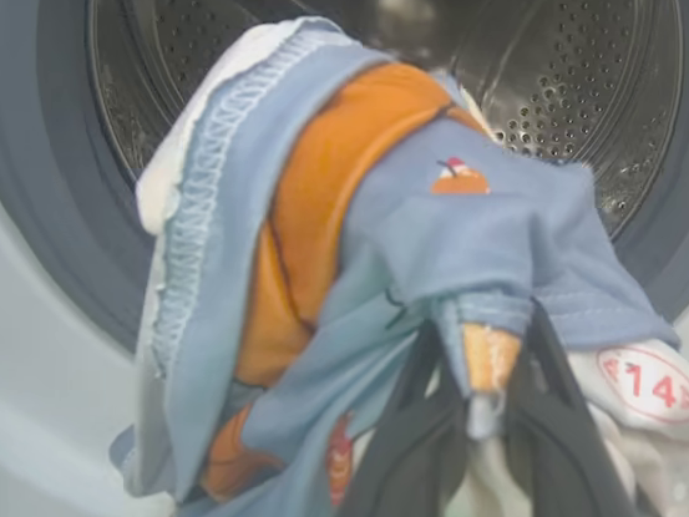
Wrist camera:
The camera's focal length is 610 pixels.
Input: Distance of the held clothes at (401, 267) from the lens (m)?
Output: 0.091 m from the camera.
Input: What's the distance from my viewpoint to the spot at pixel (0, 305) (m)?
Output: Somewhere near 0.308 m.
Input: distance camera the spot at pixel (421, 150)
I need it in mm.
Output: 102 mm, roughly.
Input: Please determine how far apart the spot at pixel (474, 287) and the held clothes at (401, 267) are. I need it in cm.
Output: roughly 1.2 cm
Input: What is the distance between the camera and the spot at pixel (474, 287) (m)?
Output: I'd estimate 0.084 m.
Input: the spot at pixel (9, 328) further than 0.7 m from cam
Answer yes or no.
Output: no
